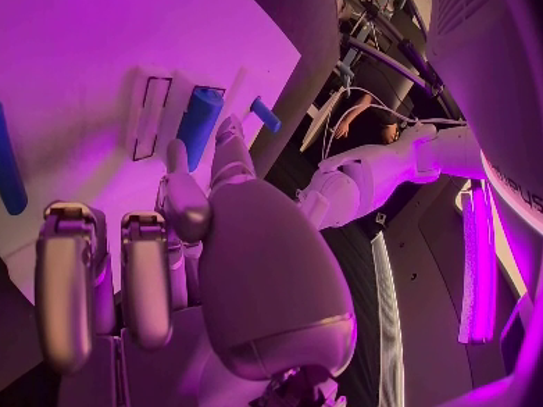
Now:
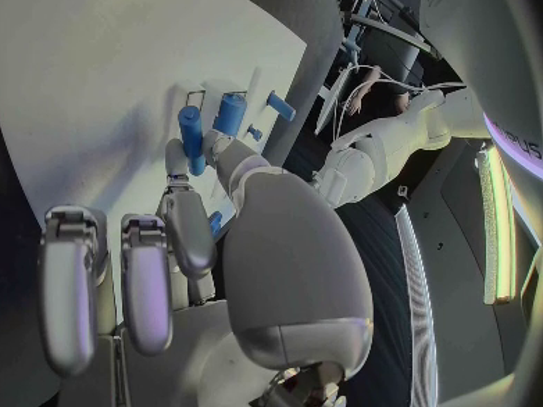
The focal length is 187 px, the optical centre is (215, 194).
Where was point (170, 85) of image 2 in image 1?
[131, 67]
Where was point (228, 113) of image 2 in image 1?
[200, 110]
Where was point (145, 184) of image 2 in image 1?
[98, 178]
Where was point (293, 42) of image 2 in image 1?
[287, 49]
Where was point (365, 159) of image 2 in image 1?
[351, 184]
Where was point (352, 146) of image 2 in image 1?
[339, 169]
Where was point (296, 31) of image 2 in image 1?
[291, 38]
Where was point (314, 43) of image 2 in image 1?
[309, 56]
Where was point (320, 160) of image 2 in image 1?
[305, 179]
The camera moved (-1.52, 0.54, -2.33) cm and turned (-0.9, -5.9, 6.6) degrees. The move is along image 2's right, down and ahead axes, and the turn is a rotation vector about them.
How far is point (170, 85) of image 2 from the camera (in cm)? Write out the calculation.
Same point in image 1: (131, 67)
Lens distortion: too large to triangulate
Estimated depth ≈ 12.6 cm
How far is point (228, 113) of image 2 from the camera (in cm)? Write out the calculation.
Same point in image 1: (200, 110)
Lens distortion: too large to triangulate
Estimated depth ≈ 15.8 cm
